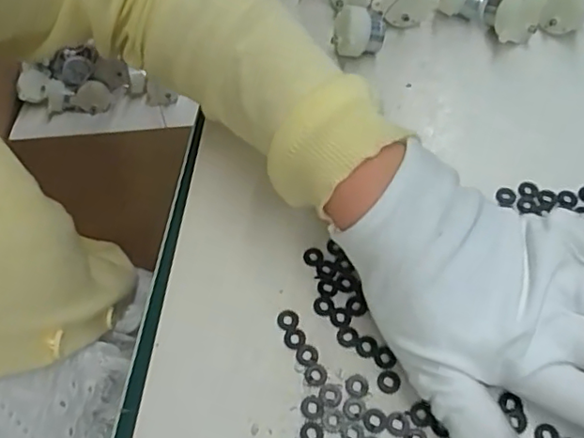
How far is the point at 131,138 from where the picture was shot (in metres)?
0.47

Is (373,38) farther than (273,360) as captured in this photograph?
Yes

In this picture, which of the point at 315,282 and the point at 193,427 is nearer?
the point at 193,427

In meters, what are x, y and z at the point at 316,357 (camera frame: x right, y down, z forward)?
(0.012, 0.066, 0.279)

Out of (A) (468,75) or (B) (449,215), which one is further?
(A) (468,75)

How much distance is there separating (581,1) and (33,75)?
50.0 centimetres

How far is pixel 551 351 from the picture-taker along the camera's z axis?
0.25m

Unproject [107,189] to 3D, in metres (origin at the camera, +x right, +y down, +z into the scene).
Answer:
(-0.156, -0.025, 0.480)

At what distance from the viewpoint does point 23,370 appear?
0.763ft

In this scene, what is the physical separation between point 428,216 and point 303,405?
10.5 cm

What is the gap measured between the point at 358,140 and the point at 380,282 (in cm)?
6.3

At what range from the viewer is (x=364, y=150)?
0.25 m

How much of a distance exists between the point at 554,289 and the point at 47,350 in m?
0.22

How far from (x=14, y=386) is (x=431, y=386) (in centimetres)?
17.0

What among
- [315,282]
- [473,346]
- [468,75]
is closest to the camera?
[473,346]

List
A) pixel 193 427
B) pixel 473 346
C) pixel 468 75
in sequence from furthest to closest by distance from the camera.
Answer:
pixel 468 75 → pixel 193 427 → pixel 473 346

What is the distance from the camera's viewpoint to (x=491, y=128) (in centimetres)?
34.2

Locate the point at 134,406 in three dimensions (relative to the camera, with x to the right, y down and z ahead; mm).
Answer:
(-75, 89, 275)

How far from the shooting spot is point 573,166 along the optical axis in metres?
0.32

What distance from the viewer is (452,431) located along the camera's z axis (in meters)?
0.24

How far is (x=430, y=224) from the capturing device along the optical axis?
0.24 metres

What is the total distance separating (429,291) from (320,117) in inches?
3.54

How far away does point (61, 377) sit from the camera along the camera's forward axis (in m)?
0.26
